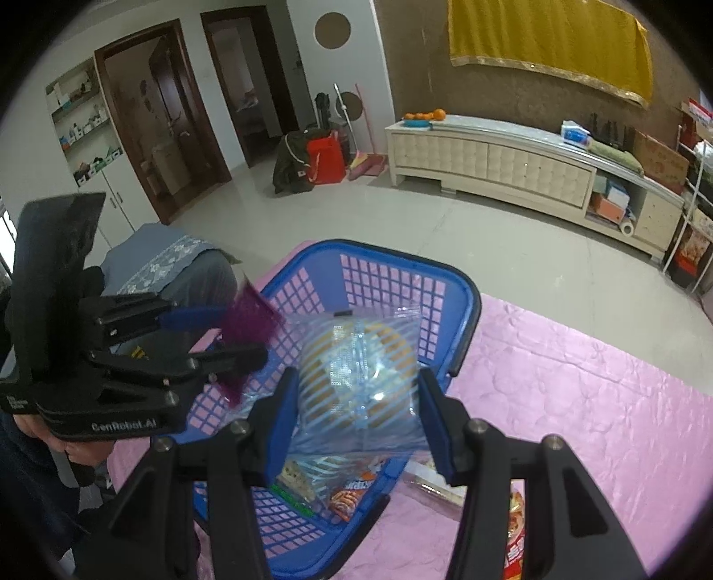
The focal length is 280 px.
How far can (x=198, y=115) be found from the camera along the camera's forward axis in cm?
166.9

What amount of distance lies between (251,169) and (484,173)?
2.17 metres

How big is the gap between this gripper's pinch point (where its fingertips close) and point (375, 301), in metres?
0.14

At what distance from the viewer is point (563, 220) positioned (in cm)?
103.4

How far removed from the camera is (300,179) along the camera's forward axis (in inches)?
61.54

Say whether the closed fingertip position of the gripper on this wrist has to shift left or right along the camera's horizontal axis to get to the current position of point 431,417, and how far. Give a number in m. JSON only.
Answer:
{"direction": "right", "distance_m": 0.024}

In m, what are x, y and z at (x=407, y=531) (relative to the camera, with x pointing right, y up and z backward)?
(0.043, -0.200, -0.174)

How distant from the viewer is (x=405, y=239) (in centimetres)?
112.1

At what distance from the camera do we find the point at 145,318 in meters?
0.13

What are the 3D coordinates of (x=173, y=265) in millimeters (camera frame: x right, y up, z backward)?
(-453, 91, -556)

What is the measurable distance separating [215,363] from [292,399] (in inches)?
2.01

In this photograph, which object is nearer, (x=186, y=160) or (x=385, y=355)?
(x=385, y=355)

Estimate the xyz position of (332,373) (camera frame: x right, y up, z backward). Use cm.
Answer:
(-1.0, -2.7, -10.3)

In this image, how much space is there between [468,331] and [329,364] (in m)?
0.10

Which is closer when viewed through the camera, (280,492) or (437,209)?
(280,492)

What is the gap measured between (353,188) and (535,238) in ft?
3.45

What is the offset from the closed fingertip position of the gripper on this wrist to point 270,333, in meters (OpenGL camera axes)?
(-0.053, 0.019, -0.026)

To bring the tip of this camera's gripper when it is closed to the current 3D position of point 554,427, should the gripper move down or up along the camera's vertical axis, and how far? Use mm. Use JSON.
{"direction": "down", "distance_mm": 90}

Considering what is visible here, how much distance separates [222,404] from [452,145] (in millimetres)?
1353

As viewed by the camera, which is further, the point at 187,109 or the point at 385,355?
the point at 187,109

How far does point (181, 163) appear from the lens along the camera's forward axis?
2345 mm

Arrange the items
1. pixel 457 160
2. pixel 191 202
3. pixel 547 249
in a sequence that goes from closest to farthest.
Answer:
1. pixel 547 249
2. pixel 457 160
3. pixel 191 202

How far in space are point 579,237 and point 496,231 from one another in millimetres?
449

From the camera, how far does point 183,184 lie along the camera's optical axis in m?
2.50

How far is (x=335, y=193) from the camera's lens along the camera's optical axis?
1.53m

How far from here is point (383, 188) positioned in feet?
4.82

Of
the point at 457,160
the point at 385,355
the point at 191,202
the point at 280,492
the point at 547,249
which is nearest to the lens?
the point at 385,355
